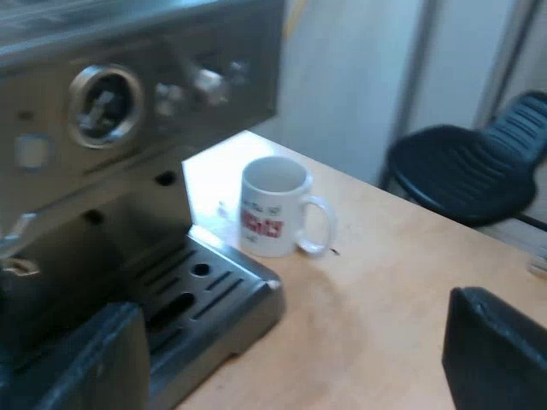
larger camera distance the boxy brushed-steel espresso machine near (128, 94) or the padded chair near (470, 162)	the padded chair
width of the round white ceramic mug near (273, 205)	100 millimetres
the boxy brushed-steel espresso machine near (128, 94) to the padded chair near (470, 162) straight line	1007 millimetres
